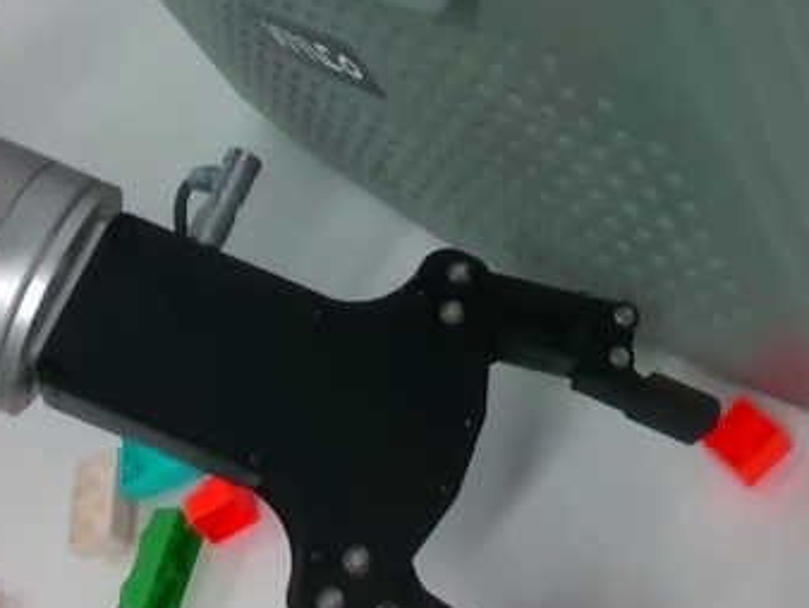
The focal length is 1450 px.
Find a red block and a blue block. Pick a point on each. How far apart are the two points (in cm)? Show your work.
Red block: at (221, 508), depth ~ 41.8 cm
Blue block: at (151, 484), depth ~ 44.1 cm
Gap in the image plane ~ 2.4 cm
Depth gap = 44.1 - 41.8 = 2.3 cm
Straight-line distance = sqrt(gap in the image plane**2 + depth gap**2) = sqrt(2.4**2 + 2.3**2) = 3.3 cm
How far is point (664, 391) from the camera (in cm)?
35.1
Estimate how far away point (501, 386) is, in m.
0.421
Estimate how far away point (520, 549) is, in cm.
38.4
